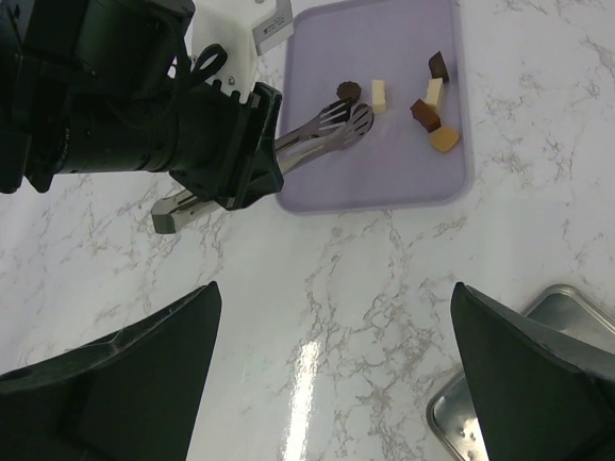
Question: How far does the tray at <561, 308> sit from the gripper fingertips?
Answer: 12.4 in

